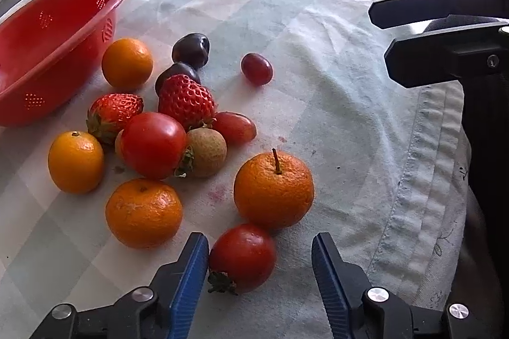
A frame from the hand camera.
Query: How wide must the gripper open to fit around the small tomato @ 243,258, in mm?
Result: 28 mm
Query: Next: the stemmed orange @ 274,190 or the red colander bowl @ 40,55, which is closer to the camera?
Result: the stemmed orange
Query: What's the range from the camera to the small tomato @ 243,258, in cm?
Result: 11.4 cm
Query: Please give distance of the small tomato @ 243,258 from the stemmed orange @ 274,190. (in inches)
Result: 1.3 in
